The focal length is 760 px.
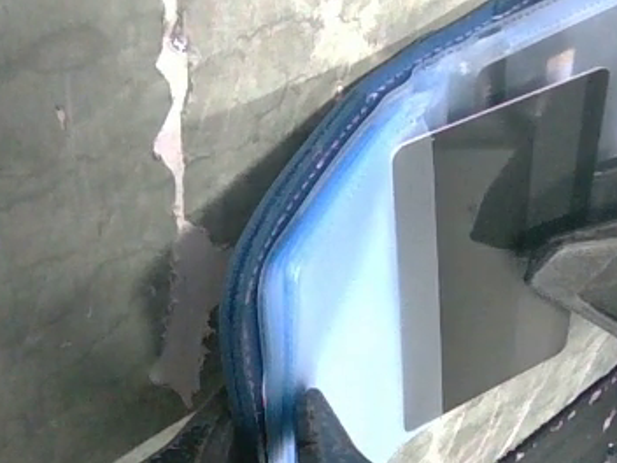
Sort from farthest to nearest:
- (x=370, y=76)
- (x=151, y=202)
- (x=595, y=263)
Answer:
(x=595, y=263)
(x=370, y=76)
(x=151, y=202)

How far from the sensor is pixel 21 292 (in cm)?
11.3

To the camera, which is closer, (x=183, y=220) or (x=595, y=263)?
(x=183, y=220)

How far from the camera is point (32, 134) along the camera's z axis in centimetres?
10.5

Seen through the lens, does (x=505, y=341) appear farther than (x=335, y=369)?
Yes

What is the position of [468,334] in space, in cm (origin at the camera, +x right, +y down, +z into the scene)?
(4.0, 2.6, 18.7)

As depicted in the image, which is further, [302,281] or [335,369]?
[335,369]

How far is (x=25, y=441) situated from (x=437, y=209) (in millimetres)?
93

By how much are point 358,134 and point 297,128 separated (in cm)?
1.1

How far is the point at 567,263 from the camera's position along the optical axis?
6.64 inches

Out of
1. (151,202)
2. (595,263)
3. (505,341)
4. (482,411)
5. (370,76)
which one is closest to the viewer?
(151,202)

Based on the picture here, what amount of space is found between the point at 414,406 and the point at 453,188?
0.06 meters

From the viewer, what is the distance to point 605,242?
6.51 inches

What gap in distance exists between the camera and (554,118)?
6.68 inches

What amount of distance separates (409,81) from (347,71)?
0.042 ft

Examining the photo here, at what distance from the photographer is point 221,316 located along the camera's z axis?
0.432 ft

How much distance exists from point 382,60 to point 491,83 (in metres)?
0.03

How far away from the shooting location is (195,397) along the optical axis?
14.9 cm

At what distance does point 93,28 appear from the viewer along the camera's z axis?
106 mm

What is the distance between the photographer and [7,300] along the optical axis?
11.2 cm

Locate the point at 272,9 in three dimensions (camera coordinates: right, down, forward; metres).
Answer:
(-0.006, -0.036, 0.127)

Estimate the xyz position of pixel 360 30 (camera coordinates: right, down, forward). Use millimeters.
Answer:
(9, -36, 143)

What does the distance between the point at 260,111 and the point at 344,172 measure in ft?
0.06
